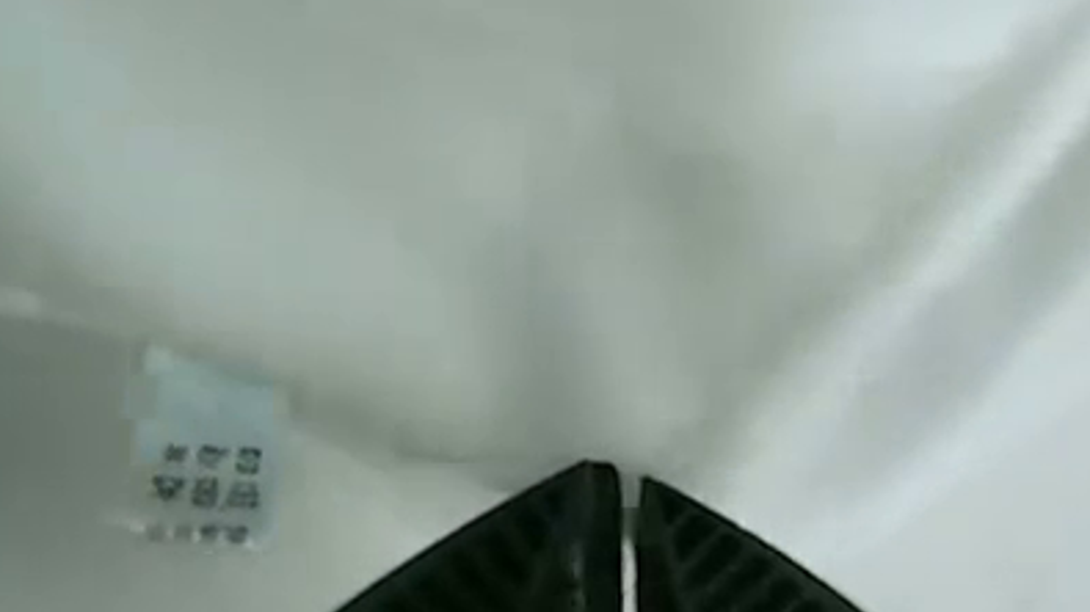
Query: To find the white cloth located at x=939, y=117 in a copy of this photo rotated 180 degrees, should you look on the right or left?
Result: Left.
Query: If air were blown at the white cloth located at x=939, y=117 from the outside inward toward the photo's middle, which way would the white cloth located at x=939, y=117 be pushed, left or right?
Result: Left.
